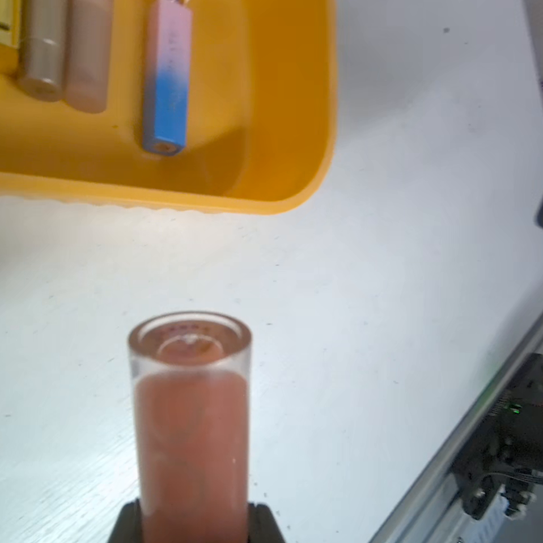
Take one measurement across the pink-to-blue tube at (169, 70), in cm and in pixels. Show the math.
Actual span ≈ 2.4 cm
Endpoints: (145, 69), (190, 71)
Apparent span = sqrt((190 - 145)^2 + (71 - 69)^2) = 45 px
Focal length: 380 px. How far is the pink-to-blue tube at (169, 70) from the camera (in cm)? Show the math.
Distance = focal length * actual span / apparent span = 380 * 2.4 / 45 = 20.3 cm
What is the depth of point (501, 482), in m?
0.404
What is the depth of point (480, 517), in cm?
38.9
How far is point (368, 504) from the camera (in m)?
0.319
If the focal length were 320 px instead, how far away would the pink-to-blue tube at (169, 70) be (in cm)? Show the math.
Distance = focal length * actual span / apparent span = 320 * 2.4 / 45 = 17.1 cm
